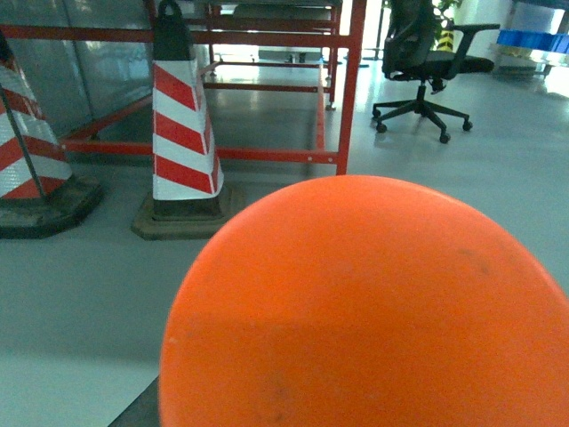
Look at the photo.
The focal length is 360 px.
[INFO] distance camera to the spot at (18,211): 114.7 cm
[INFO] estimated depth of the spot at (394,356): 6.4 cm
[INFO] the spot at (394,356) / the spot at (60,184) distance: 142.7 cm
